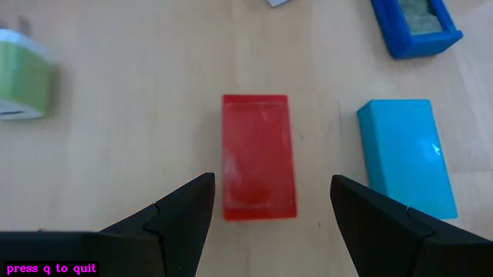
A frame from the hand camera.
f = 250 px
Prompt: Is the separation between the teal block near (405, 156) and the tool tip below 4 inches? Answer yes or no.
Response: Yes.

